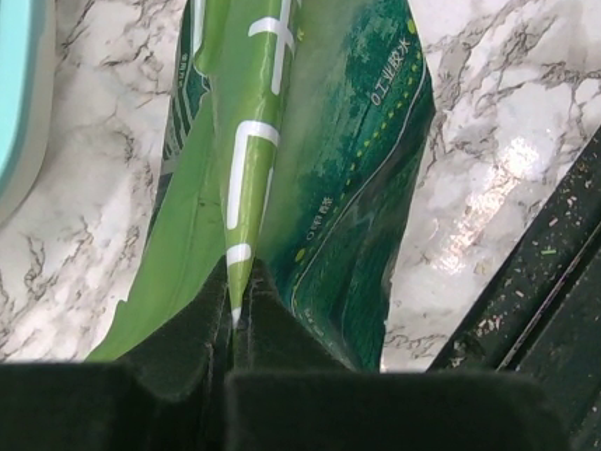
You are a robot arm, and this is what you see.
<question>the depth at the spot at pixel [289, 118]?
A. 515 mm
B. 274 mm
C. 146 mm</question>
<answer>C</answer>
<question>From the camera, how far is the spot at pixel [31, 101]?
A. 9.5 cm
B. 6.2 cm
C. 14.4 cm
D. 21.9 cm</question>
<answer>D</answer>
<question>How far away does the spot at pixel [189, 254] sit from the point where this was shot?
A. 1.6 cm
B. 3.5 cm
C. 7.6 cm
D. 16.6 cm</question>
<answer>D</answer>
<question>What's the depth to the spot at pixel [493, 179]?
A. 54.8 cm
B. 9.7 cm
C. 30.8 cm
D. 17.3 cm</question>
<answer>C</answer>
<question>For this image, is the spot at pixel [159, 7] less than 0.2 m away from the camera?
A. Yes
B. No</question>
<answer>B</answer>
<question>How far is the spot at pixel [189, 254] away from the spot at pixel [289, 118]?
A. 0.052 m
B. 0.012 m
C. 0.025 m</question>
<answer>A</answer>
